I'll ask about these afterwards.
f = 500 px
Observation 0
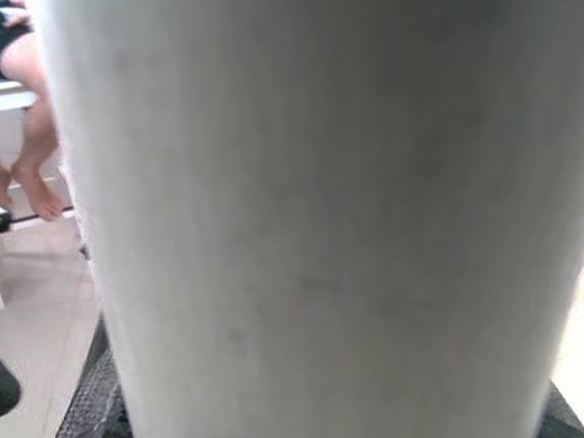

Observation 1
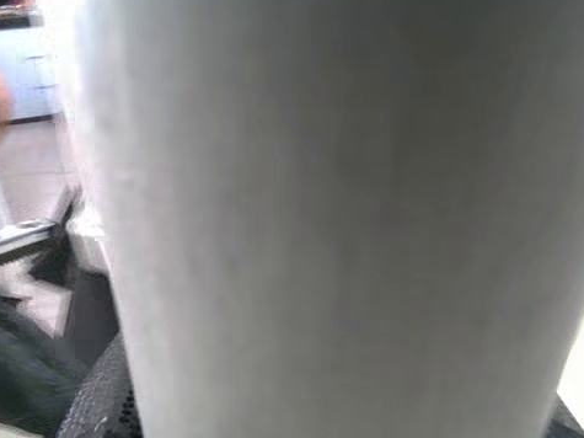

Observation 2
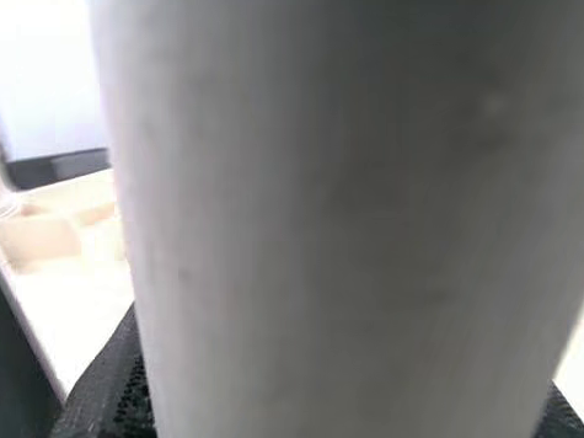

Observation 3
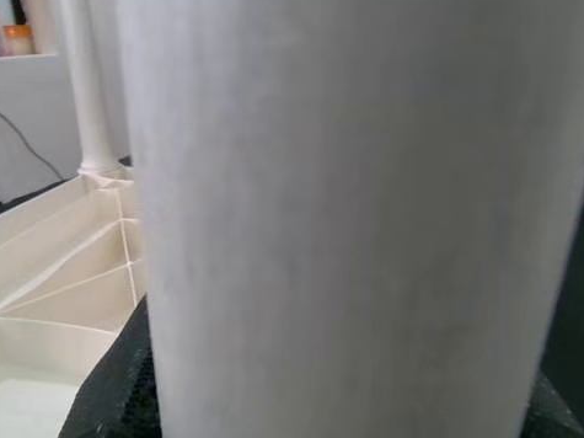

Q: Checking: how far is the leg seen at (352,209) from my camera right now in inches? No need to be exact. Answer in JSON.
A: {"estimate_in": 2}
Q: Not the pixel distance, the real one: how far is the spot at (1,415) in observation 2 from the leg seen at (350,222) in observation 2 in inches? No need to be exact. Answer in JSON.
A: {"estimate_in": 11}
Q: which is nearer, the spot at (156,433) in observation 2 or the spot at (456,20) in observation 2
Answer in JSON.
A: {"estimate": "spot at (456,20) in observation 2"}
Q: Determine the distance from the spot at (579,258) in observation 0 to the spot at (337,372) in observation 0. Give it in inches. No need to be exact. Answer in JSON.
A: {"estimate_in": 1}
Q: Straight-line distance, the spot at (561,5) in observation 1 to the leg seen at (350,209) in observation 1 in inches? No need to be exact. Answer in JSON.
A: {"estimate_in": 1}
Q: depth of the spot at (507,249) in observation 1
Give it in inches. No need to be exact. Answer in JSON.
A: {"estimate_in": 2}
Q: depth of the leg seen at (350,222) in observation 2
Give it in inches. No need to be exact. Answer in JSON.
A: {"estimate_in": 2}
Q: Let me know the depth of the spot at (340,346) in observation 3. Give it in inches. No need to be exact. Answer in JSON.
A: {"estimate_in": 2}
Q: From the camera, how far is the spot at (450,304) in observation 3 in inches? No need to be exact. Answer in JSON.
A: {"estimate_in": 2}
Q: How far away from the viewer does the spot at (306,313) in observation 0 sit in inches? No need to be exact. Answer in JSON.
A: {"estimate_in": 2}
